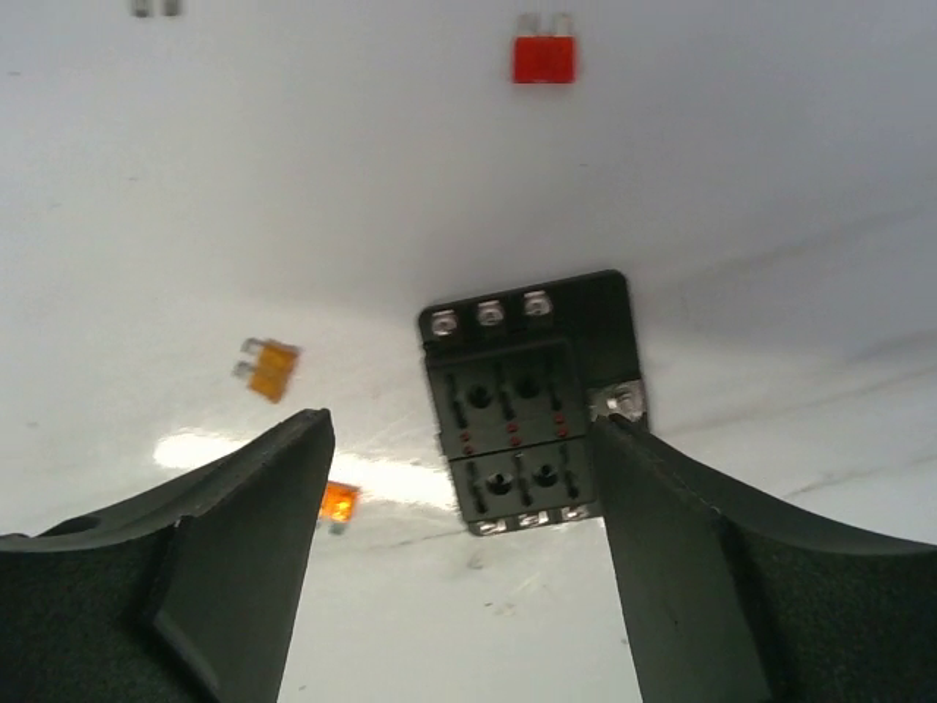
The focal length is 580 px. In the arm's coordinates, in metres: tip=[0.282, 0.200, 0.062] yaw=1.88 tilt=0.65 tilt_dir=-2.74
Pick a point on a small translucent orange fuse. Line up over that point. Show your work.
Small translucent orange fuse: pixel (268, 374)
Going straight down, the gripper lands at: (462, 389)
Error right in the image ≈ -0.070 m
Error up in the image ≈ -0.001 m
Image right, in the arm's axes = (cos(yaw), sin(yaw)) = (cos(1.88), sin(1.88)) = (-0.304, 0.953)
Image up, in the arm's axes = (-sin(yaw), cos(yaw)) = (-0.953, -0.304)
Move = error right × image right + error up × image up = -0.070 × (-0.304, 0.953) + (-0.001) × (-0.953, -0.304) = (0.022, -0.066) m
Goal = tip + move = (0.282, 0.200) + (0.022, -0.066) = (0.304, 0.134) m
Length of the move = √(0.022² + (-0.066)²) = 0.070 m
Lined up before moving (within 0.02 m)? 0.070 ≥ 0.02, so no
